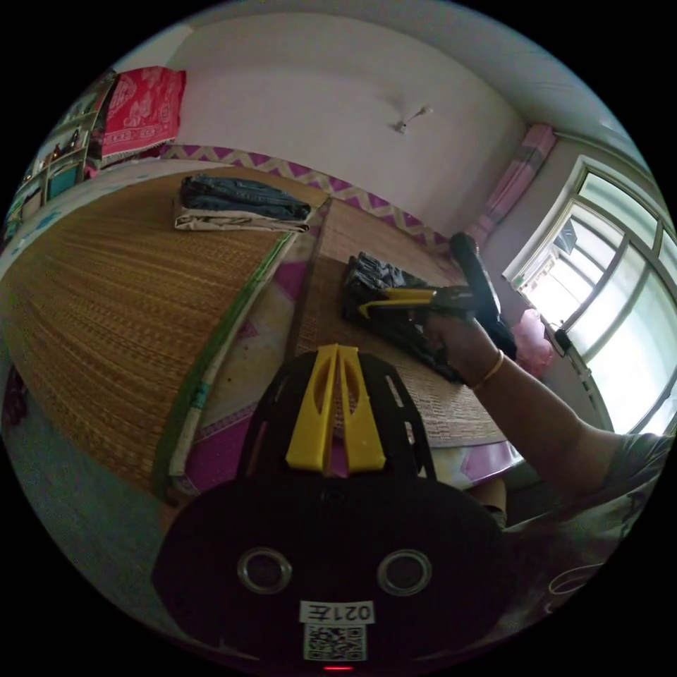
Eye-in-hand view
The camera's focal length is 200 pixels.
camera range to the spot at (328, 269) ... 0.564 m
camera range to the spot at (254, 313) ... 0.364 m
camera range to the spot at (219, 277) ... 0.347 m
